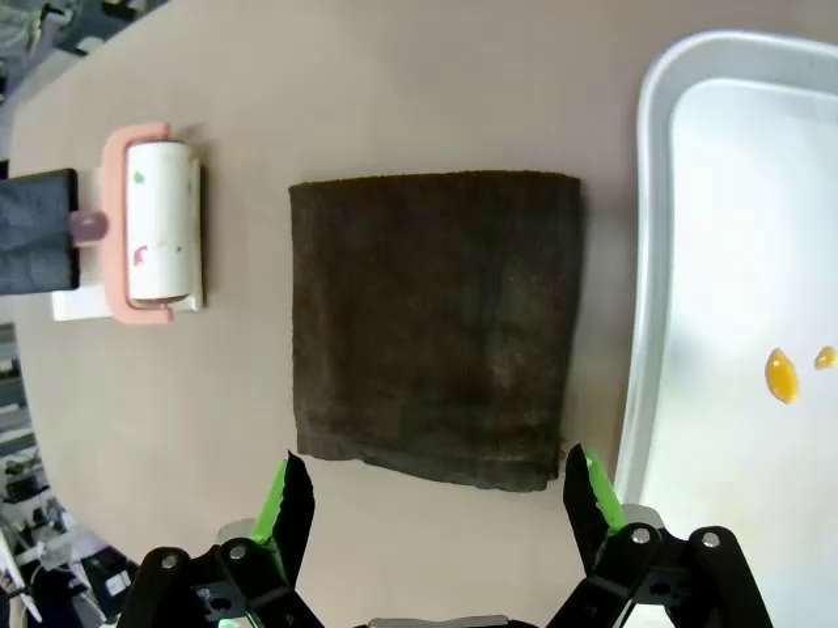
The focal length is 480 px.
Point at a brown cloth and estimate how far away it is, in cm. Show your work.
Pixel: (437, 280)
Edge pixels: (436, 174), (436, 479)
Size in the image = 479 - 174 = 305 px
Real size ~ 16.4 cm
Distance from the camera = focal length * real size / size in the image = 480 * 16.4 / 305 = 25.8 cm
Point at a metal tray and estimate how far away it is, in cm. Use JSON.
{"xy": [737, 118], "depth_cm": 17.3}
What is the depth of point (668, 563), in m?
0.080
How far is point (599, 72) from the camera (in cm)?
19.9
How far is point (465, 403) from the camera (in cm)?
24.0
